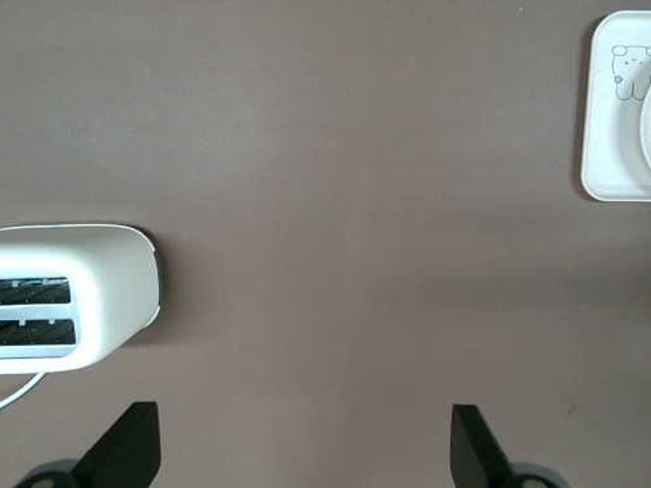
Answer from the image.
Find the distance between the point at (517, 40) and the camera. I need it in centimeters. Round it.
Around 58 centimeters.
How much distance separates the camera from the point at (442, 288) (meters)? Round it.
Around 0.63 meters.
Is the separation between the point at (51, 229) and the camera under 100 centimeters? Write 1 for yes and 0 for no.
1
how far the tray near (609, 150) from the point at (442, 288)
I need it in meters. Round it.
Around 0.26 meters.
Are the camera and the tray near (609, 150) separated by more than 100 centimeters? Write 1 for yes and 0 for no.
0
